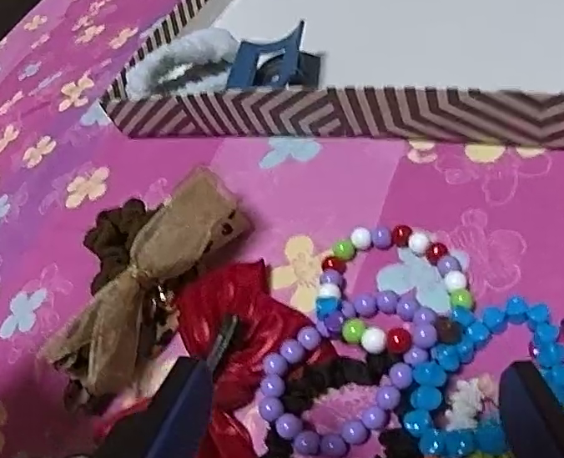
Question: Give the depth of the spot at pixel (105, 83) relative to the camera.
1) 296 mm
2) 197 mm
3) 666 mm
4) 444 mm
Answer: 4

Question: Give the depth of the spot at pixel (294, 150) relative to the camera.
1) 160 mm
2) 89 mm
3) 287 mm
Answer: 3

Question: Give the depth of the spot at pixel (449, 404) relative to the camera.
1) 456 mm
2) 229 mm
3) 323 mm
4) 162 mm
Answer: 4

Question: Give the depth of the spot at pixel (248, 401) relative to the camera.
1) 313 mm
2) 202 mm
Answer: 2

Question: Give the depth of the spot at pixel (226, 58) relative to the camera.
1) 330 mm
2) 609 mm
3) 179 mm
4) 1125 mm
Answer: 1

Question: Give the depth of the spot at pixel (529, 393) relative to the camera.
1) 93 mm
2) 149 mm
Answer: 1

